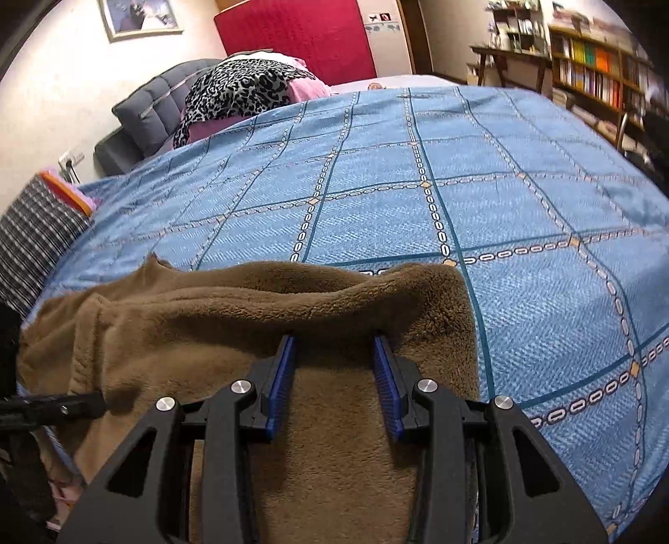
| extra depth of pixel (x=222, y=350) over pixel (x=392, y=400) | 1.8 inches |
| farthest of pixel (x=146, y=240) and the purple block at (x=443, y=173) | can't see any purple block |
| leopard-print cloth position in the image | (x=243, y=88) |
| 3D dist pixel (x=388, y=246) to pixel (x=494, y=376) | 5.1 inches |
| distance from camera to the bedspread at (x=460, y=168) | 10.7 inches |
